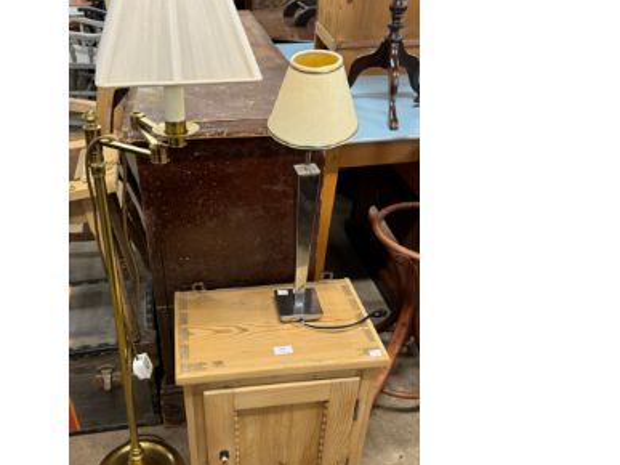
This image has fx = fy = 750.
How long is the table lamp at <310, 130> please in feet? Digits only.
2
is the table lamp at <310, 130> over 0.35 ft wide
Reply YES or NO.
YES
